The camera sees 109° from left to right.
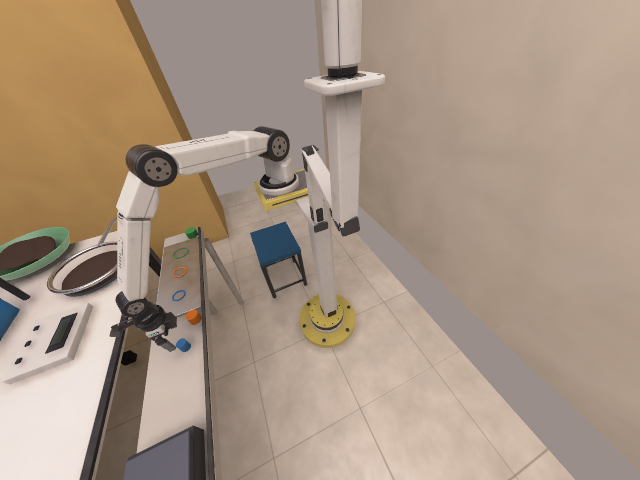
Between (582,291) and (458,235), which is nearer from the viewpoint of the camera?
(582,291)

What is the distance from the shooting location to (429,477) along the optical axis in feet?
3.107

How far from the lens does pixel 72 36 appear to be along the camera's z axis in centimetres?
115.6

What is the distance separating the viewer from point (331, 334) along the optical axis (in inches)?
54.32

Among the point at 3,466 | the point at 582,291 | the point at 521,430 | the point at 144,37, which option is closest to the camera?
the point at 3,466

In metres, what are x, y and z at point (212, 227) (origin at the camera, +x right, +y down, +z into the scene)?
(-0.981, -0.114, 2.086)

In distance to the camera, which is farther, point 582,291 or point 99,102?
point 99,102

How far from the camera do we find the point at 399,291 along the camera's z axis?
161.2 cm

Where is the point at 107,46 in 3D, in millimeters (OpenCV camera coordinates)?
(-1134, -1033, 1220)

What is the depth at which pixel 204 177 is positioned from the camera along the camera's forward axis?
2025mm

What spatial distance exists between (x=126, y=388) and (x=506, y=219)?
2.195m

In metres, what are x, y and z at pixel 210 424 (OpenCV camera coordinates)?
(-0.278, 0.468, 0.580)

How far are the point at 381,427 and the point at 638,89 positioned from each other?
149.1 cm

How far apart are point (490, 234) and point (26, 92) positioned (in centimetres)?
252.8

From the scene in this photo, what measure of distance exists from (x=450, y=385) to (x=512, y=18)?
158.1 cm

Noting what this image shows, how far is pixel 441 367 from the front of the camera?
124.0 centimetres

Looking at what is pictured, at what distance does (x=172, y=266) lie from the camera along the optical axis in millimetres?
1007

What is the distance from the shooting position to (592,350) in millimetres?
925

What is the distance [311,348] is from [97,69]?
197.5cm

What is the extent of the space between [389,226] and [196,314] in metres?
1.650

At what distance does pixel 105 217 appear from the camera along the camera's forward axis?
5.562 ft

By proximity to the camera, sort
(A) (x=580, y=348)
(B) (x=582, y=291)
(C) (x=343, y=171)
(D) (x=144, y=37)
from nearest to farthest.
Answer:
1. (C) (x=343, y=171)
2. (B) (x=582, y=291)
3. (A) (x=580, y=348)
4. (D) (x=144, y=37)

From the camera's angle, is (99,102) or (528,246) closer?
(528,246)
